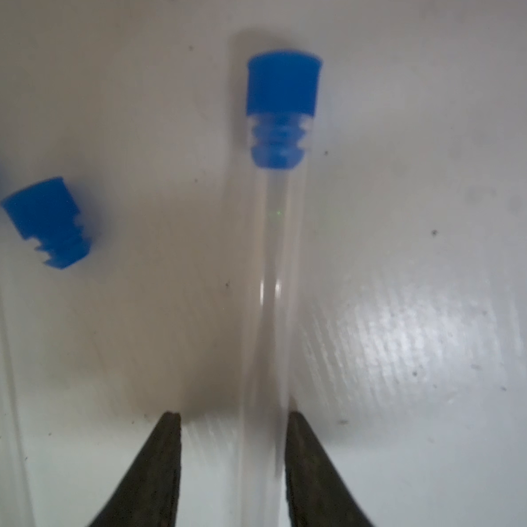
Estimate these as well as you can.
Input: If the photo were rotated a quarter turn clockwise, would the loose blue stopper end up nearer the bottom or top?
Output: top
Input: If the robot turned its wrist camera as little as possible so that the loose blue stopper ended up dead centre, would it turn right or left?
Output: left
